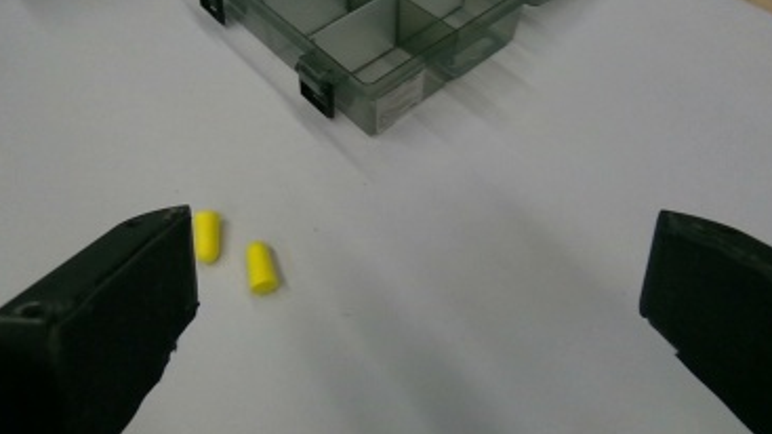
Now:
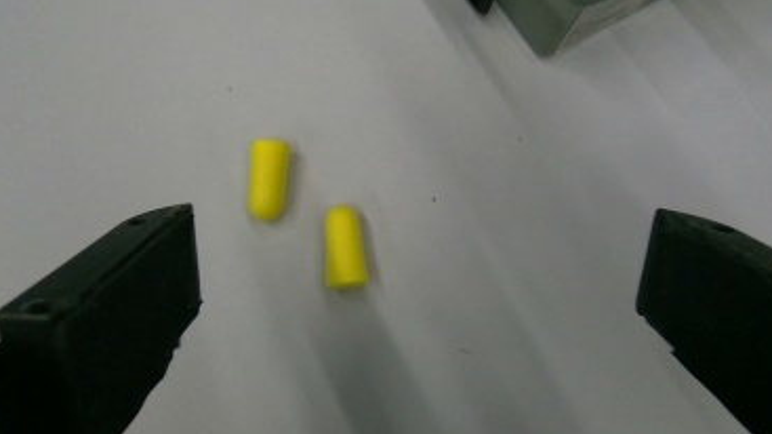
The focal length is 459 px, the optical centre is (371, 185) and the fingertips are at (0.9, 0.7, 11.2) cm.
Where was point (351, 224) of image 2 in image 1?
[262, 250]
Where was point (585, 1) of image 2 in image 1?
[375, 98]
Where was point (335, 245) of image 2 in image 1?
[253, 264]
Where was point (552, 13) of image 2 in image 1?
[364, 109]
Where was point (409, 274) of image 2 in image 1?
[307, 277]
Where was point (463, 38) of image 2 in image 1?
[323, 135]
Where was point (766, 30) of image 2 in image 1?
[502, 97]
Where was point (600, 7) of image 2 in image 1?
[388, 100]
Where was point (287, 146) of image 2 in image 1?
[217, 215]
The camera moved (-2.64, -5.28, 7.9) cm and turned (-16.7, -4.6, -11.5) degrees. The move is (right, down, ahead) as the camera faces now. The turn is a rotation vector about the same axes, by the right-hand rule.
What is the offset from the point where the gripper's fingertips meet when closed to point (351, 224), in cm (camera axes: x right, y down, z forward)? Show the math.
Same point in image 1: (262, 250)
Lens distortion: small
Without the rotation = (262, 250) rotated by (16.7, 4.6, 11.5) degrees = (302, 97)
Disparity in y = 97 - 224 = -127 px
Pixels from centre = 97 - 185 = -88 px
Depth = (focal length · move down - pixels from centre · move ahead) / disparity = (459 · (-5.28) - (-88) · 7.9) / (-127) = (-2423.52 - (-695.2)) / (-127) = -1728.32 / (-127) = 13.6 cm
Right of the camera = (x - centre x) · depth / focal length = (351 - 371) · 13.6 / 459 = -0.6 cm
Down from the camera = (y - centre y) · depth / focal length = (224 - 185) · 13.6 / 459 = 1.2 cm
Offset = (right, down, depth) - fingertips = (-0.6, 1.2, 13.6) - (0.9, 0.7, 11.2) = (-1.5, 0.5, 2.4) cm
Between the fingers? no
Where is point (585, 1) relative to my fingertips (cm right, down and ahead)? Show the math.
Same point in image 1: (375, 98)
Lens distortion: small
Without the rotation = (375, 98) rotated by (16.7, 4.6, 11.5) degrees = (448, -46)
Disparity in x = 448 - 585 = -137 px
Pixels from centre = 448 - 371 = 77 px
Depth = (focal length · move right - pixels from centre · move ahead) / disparity = (459 · (-2.64) - 77 · 7.9) / (-137) = (-1211.76 - 608.3) / (-137) = -1820.06 / (-137) = 13.3 cm
Right of the camera = (x - centre x) · depth / focal length = (585 - 371) · 13.3 / 459 = 6.2 cm
Down from the camera = (y - centre y) · depth / focal length = (1 - 185) · 13.3 / 459 = -5.3 cm
Offset = (right, down, depth) - fingertips = (6.2, -5.3, 13.3) - (0.9, 0.7, 11.2) = (5.3, -6.0, 2.1) cm
Between the fingers? no
